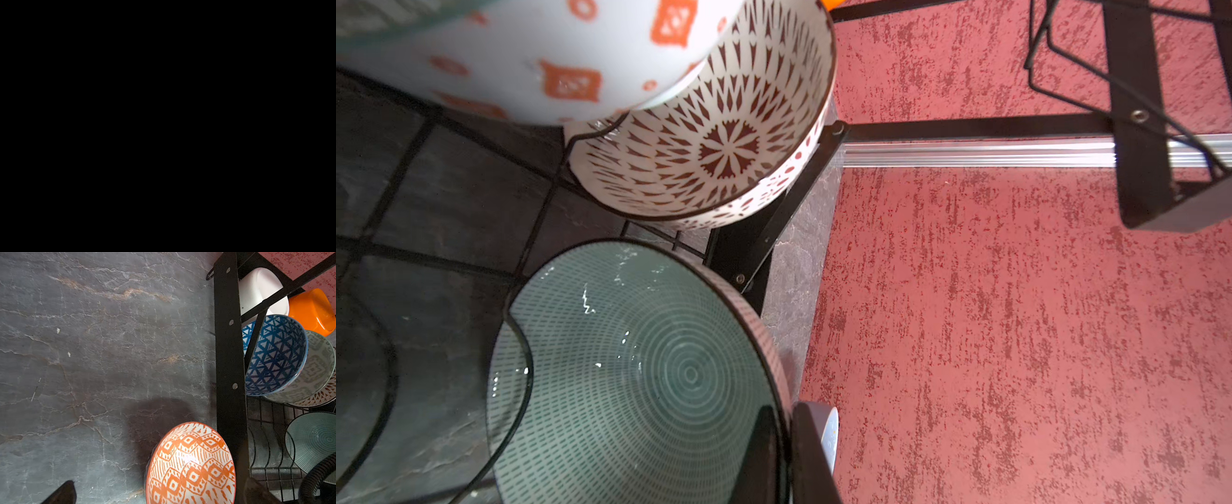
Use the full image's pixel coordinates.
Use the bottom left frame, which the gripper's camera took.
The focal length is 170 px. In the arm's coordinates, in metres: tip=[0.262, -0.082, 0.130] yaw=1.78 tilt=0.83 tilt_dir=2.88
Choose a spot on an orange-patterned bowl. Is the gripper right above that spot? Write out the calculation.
Orange-patterned bowl: at (190, 482)
Going straight down, the gripper lands at: (112, 463)
Offset right in the image ≈ 0.100 m
Offset up in the image ≈ -0.027 m
Image right, in the arm's axes = (cos(yaw), sin(yaw)) = (cos(1.78), sin(1.78)) = (-0.208, 0.978)
Image up, in the arm's axes = (-sin(yaw), cos(yaw)) = (-0.978, -0.208)
Move = offset right × image right + offset up × image up = 0.100 × (-0.208, 0.978) + (-0.027) × (-0.978, -0.208) = (0.006, 0.103) m
New position = tip + move = (0.262, -0.082) + (0.006, 0.103) = (0.268, 0.021) m
Length of the move = √(0.006² + 0.103²) = 0.103 m
Lined up (within 0.02 m)? 0.103 ≥ 0.02, so no
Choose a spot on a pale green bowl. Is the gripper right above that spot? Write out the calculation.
Pale green bowl: at (318, 440)
Going straight down, the gripper lands at: (112, 463)
Offset right in the image ≈ 0.358 m
Offset up in the image ≈ 0.019 m
Image right, in the arm's axes = (cos(yaw), sin(yaw)) = (cos(1.78), sin(1.78)) = (-0.208, 0.978)
Image up, in the arm's axes = (-sin(yaw), cos(yaw)) = (-0.978, -0.208)
Move = offset right × image right + offset up × image up = 0.358 × (-0.208, 0.978) + 0.019 × (-0.978, -0.208) = (-0.093, 0.346) m
New position = tip + move = (0.262, -0.082) + (-0.093, 0.346) = (0.169, 0.264) m
Length of the move = √((-0.093)² + 0.346²) = 0.358 m
Lined up (within 0.02 m)? 0.358 ≥ 0.02, so no
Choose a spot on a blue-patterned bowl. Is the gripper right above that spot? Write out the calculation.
Blue-patterned bowl: at (274, 356)
Going straight down, the gripper lands at: (112, 463)
Offset right in the image ≈ 0.242 m
Offset up in the image ≈ 0.147 m
Image right, in the arm's axes = (cos(yaw), sin(yaw)) = (cos(1.78), sin(1.78)) = (-0.208, 0.978)
Image up, in the arm's axes = (-sin(yaw), cos(yaw)) = (-0.978, -0.208)
Move = offset right × image right + offset up × image up = 0.242 × (-0.208, 0.978) + 0.147 × (-0.978, -0.208) = (-0.194, 0.206) m
New position = tip + move = (0.262, -0.082) + (-0.194, 0.206) = (0.068, 0.124) m
Length of the move = √((-0.194)² + 0.206²) = 0.283 m
Lined up (within 0.02 m)? 0.283 ≥ 0.02, so no
